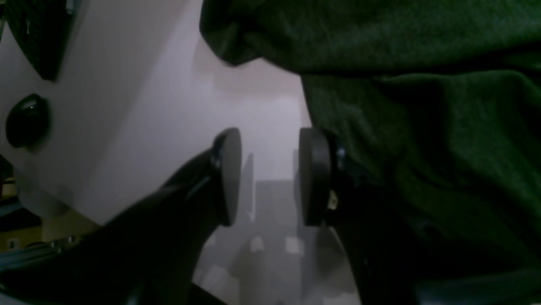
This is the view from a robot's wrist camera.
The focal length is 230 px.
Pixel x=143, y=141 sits 9.3 in from the camera.
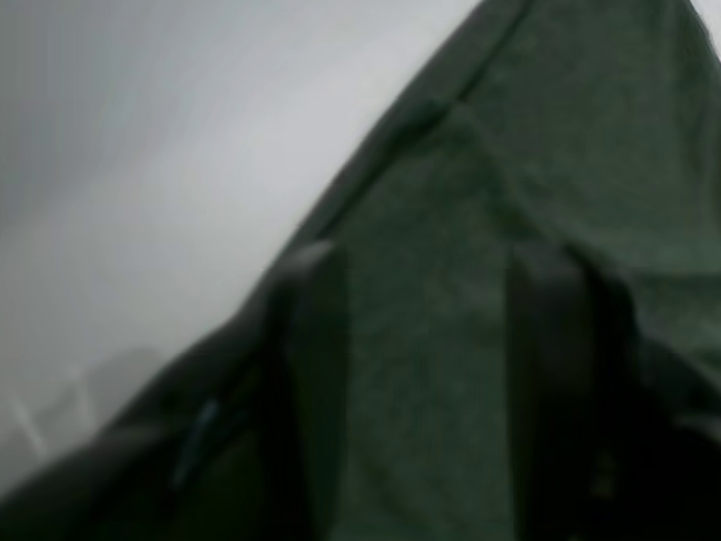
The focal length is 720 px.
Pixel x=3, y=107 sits 7.5 in from the camera.
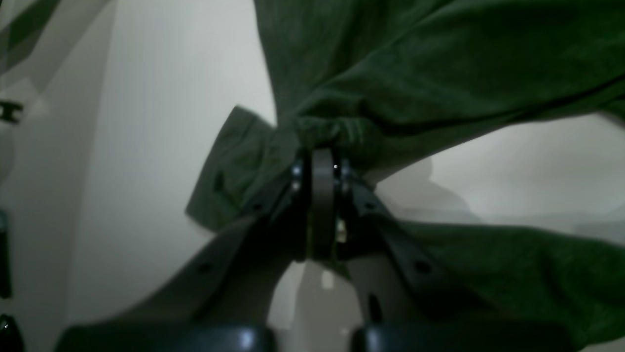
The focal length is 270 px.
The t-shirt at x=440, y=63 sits 5.4 in from the camera.
